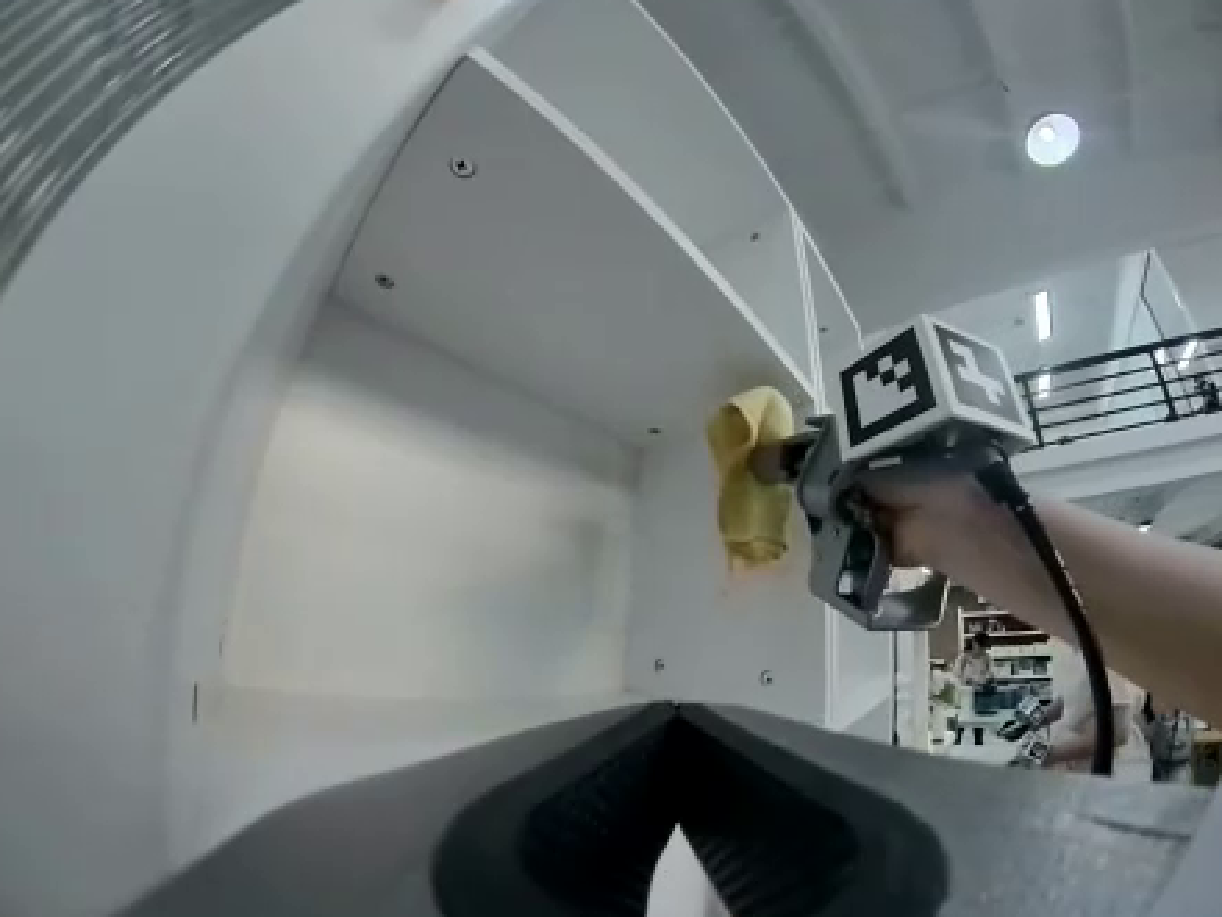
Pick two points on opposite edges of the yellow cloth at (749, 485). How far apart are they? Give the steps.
Actual span ≈ 14.6 cm
Opposite edges: (749, 393), (749, 565)
Span in the image = 565 − 393 = 172 px
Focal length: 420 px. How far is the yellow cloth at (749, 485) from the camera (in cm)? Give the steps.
Distance from the camera = focal length × actual span ÷ span in the image = 420 × 14.6 ÷ 172 = 35.7 cm
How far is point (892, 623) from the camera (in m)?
0.223
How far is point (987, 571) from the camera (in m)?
0.178
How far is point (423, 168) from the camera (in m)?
0.179
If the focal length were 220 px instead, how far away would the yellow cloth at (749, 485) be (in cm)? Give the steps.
Distance from the camera = focal length × actual span ÷ span in the image = 220 × 14.6 ÷ 172 = 18.7 cm
